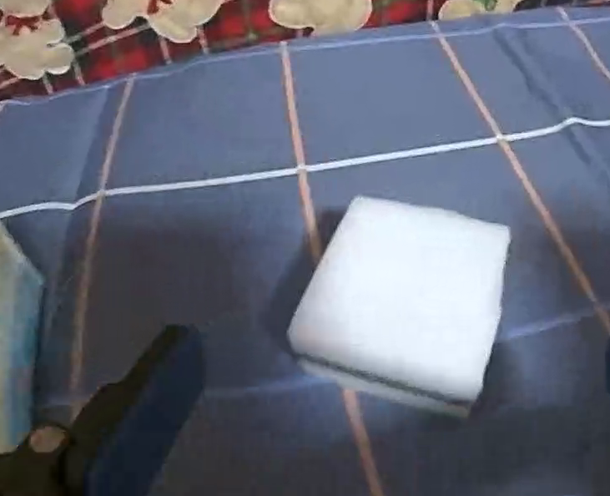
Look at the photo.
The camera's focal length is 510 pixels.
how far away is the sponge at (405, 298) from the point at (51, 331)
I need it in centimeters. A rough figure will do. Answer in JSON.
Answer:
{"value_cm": 13}
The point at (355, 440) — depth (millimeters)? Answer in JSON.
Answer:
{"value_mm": 142}
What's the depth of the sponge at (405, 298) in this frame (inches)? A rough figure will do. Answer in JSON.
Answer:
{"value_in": 6}
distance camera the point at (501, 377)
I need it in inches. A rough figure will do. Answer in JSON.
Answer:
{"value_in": 6}
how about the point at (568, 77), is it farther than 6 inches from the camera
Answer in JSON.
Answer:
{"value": true}
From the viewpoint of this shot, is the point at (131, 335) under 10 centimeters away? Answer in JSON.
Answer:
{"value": false}
